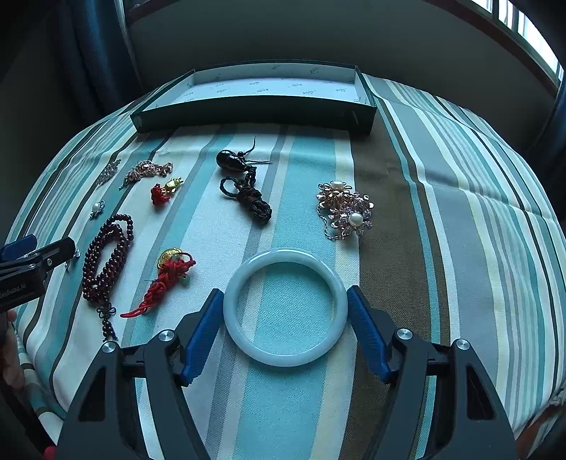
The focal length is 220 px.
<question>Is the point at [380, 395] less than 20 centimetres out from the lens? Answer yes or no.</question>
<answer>Yes.</answer>
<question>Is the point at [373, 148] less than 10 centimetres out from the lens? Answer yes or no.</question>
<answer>No.</answer>
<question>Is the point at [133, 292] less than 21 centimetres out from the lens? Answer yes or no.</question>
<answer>Yes.</answer>
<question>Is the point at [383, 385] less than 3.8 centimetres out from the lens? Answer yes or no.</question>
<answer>No.</answer>
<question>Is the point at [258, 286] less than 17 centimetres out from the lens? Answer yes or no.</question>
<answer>Yes.</answer>
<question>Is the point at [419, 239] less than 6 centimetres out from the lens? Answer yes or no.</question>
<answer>No.</answer>
